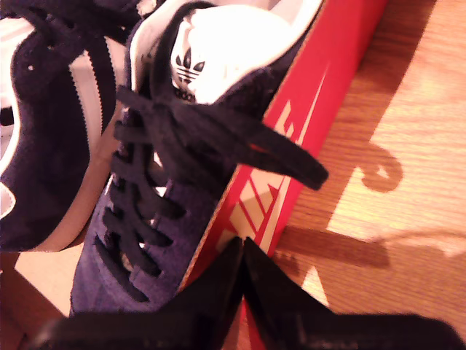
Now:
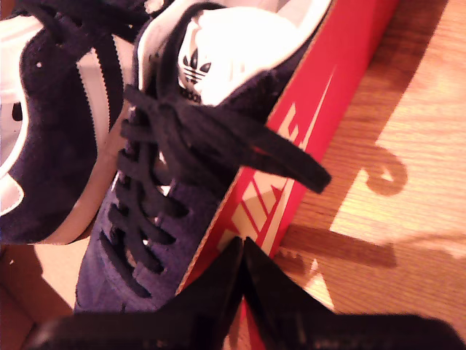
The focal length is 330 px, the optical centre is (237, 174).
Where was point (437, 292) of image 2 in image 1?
[423, 290]
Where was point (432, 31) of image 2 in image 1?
[417, 33]
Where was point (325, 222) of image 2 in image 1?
[313, 222]
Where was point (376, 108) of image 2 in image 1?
[362, 109]
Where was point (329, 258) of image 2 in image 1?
[317, 259]
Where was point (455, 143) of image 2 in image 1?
[439, 143]
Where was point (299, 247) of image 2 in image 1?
[288, 248]
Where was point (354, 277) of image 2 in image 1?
[342, 277]
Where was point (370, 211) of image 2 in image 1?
[358, 211]
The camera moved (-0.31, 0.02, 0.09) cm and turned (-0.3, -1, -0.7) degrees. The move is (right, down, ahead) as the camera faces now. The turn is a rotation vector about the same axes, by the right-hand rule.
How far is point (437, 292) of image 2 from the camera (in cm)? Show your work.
Match in image 1: (423, 290)
Lens distortion: small
Without the rotation = (423, 290) rotated by (0.3, 1, 0.7) degrees = (429, 292)
Shift in x = 429 - 437 = -8 px, too small to triangulate
Estimated depth ≈ 15.2 cm
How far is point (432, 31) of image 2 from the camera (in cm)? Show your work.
Match in image 1: (417, 33)
Lens distortion: small
Without the rotation = (417, 33) rotated by (0.3, 1, 0.7) degrees = (427, 32)
Shift in x = 427 - 432 = -5 px, too small to triangulate
Estimated depth ≈ 18.3 cm
